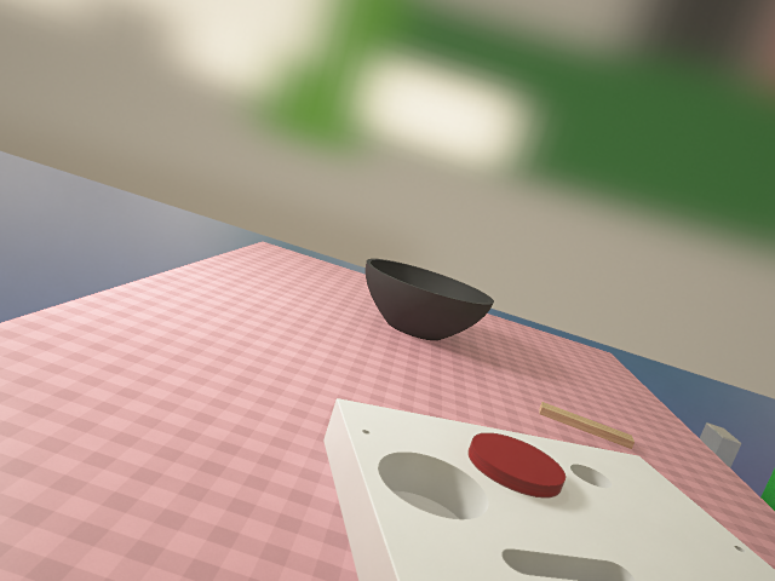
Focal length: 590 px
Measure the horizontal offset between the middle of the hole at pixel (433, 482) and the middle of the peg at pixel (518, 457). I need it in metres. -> around 0.06 m
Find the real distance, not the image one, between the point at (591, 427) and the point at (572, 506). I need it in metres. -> around 0.22 m
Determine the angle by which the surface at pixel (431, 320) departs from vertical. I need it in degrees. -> around 36 deg
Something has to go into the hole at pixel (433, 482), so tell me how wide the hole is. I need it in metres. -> around 0.05 m
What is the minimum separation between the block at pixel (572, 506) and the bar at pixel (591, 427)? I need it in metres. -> around 0.09 m
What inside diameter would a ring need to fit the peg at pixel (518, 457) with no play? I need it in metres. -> around 0.05 m
